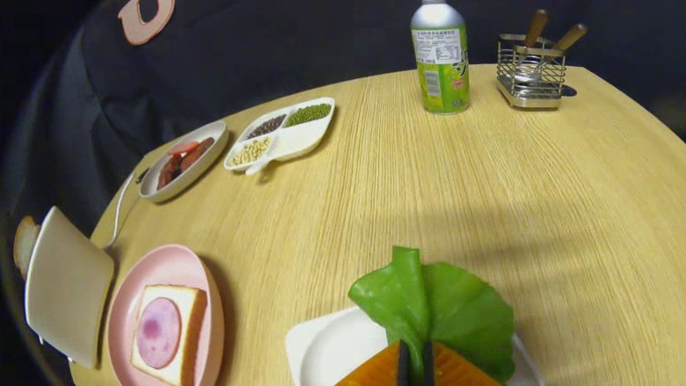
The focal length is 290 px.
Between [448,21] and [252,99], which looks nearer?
[448,21]

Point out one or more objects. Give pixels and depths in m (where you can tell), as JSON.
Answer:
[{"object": "toaster", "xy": [68, 285]}, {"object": "ham-topped bread", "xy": [166, 335]}, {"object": "pink plate", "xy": [151, 280]}, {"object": "oval dish", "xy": [182, 162], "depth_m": 0.476}, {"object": "wire cutlery holder", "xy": [531, 74]}, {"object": "bottle", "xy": [439, 56], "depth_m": 0.273}]

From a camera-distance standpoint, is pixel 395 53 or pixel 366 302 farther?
pixel 395 53

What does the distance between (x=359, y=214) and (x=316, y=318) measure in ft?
0.366

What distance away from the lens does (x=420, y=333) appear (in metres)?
0.123

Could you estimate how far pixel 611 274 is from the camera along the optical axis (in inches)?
4.98

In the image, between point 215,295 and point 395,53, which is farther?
point 395,53

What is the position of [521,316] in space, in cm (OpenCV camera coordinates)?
(10.7, 8.7, 13.7)

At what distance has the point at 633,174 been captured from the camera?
0.571ft

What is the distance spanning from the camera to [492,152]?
25.6 centimetres

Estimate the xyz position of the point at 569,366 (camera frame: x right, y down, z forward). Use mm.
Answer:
(125, 114, 98)

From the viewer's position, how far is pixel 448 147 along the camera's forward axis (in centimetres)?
28.1

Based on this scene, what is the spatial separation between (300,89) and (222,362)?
2.156ft

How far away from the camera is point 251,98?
72.7 centimetres

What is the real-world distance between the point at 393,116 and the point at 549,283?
0.292 meters

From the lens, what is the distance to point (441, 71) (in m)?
0.285

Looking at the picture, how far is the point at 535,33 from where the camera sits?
8.01 inches

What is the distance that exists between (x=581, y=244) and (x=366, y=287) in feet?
0.530
